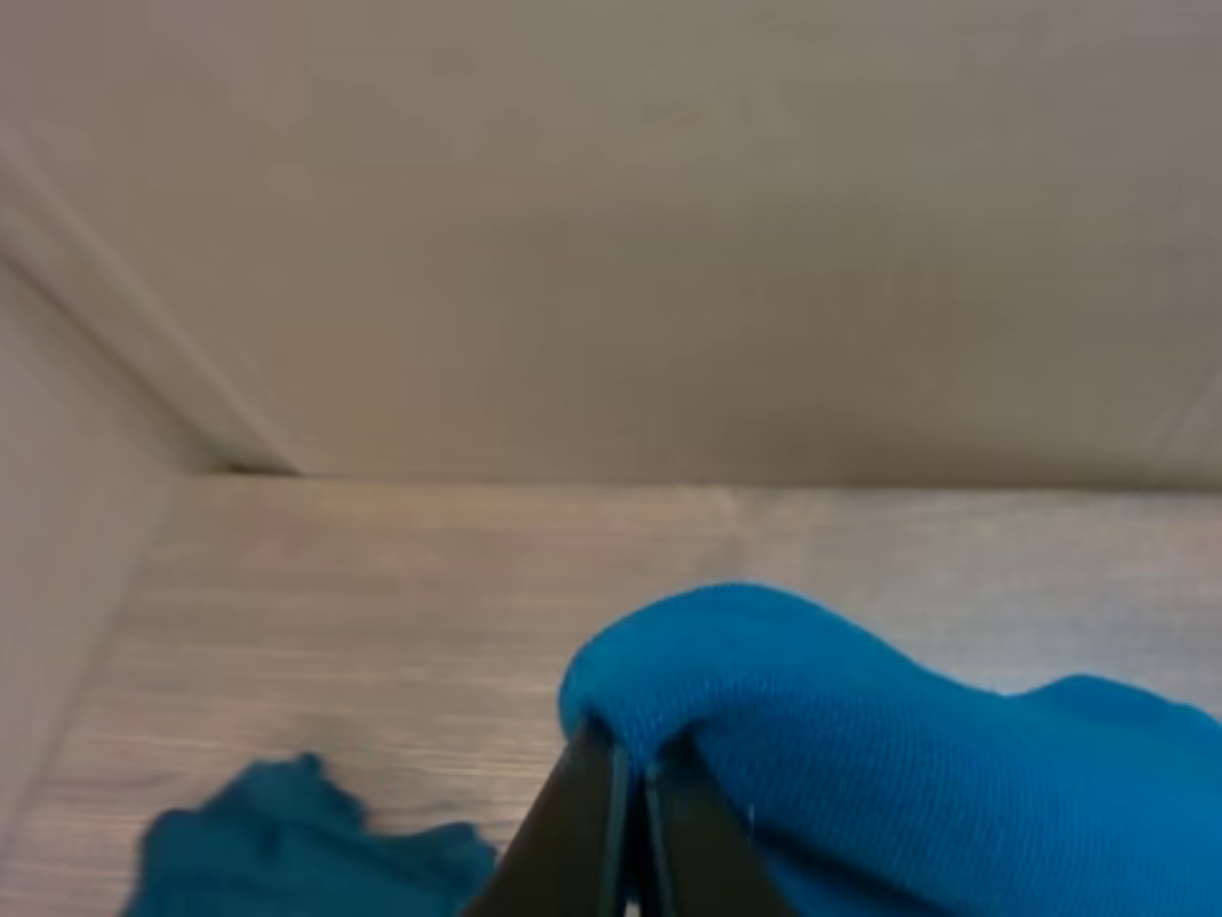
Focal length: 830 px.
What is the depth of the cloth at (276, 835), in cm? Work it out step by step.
Actual size ≈ 20.5 cm
Opposite edges: (146, 835), (477, 835)
Size in the image = 477 - 146 = 331 px
Distance from the camera = focal length × actual size / size in the image = 830 × 20.5 / 331 = 51.4 cm
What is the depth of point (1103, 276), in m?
0.45
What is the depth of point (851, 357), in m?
0.53
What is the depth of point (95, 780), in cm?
59.4
